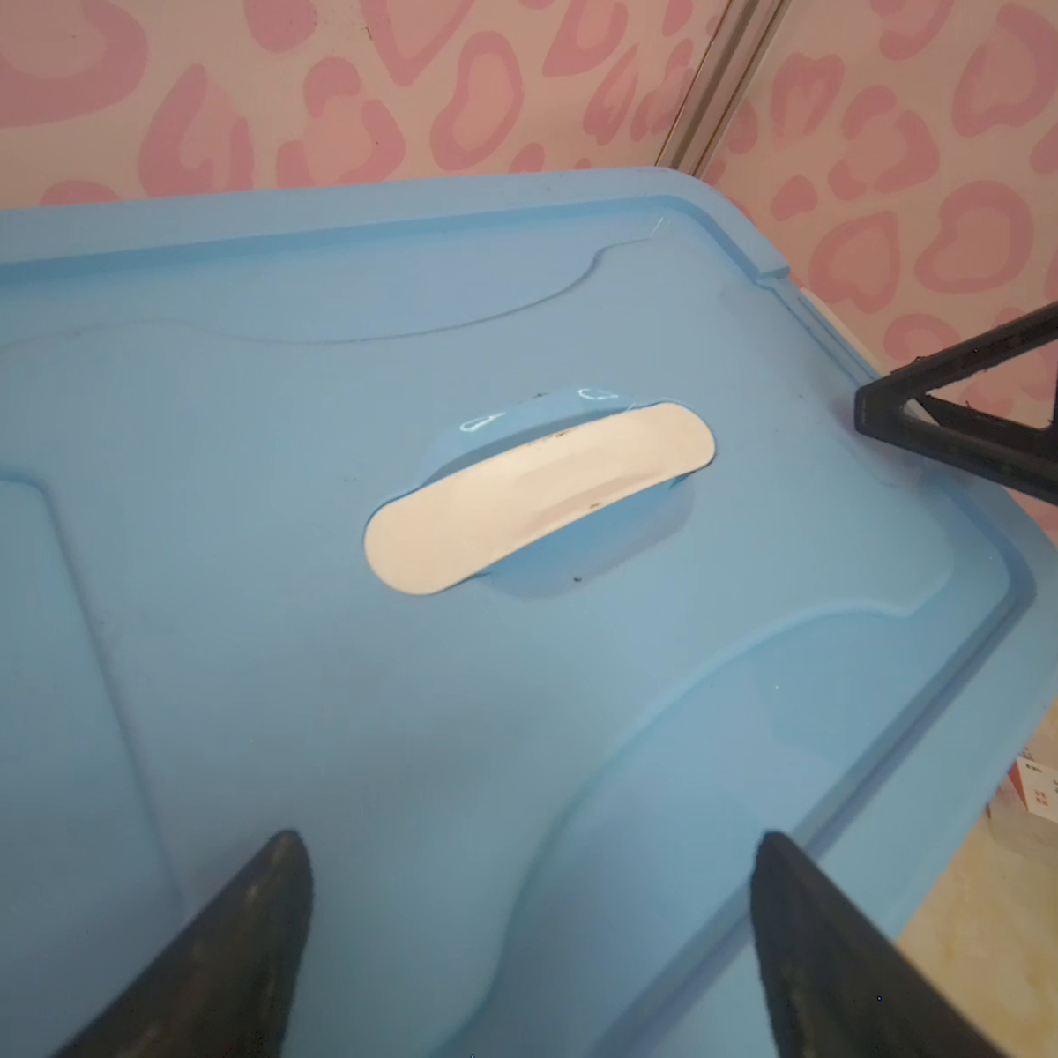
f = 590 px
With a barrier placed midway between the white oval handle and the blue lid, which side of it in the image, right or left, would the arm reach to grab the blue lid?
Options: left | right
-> left
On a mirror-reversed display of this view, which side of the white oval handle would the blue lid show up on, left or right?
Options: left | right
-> right
